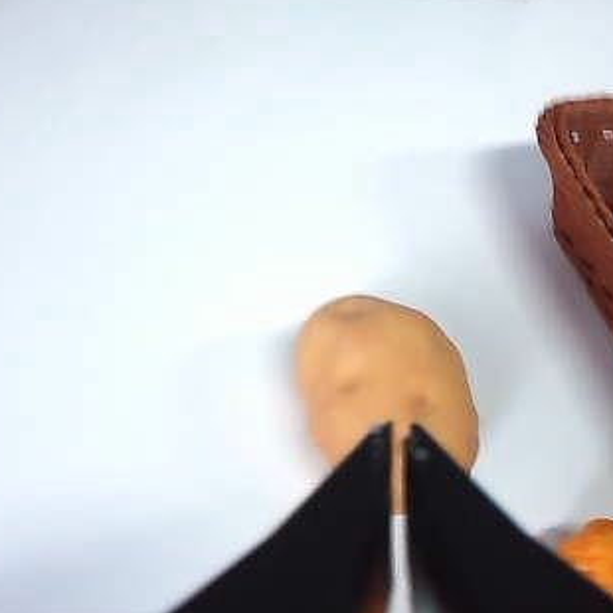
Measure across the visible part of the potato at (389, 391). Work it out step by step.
True span ≈ 6.4 cm
Edges: (317, 440), (455, 347)
Apparent span = √((455 − 317)² + (440 − 347)²) = 166 px
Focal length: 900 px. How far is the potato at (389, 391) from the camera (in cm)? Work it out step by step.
Depth = focal length × true span / apparent span = 900 × 6.4 / 166 = 34.7 cm
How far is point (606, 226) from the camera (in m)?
0.402
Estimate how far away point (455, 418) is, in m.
0.330
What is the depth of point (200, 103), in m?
0.479
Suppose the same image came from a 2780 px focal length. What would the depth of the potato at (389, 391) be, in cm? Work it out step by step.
Depth = focal length × true span / apparent span = 2780 × 6.4 / 166 = 107.2 cm
